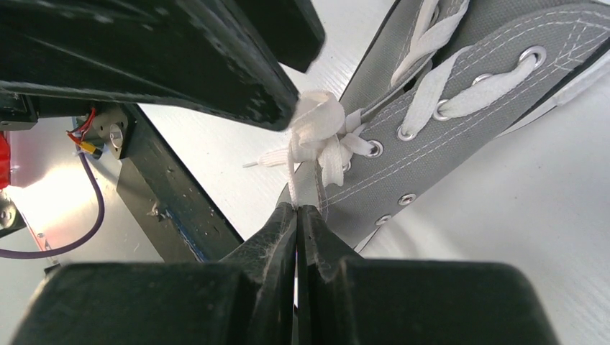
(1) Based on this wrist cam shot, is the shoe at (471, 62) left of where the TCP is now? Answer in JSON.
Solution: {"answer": false}
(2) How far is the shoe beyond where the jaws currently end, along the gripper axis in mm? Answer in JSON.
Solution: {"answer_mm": 23}
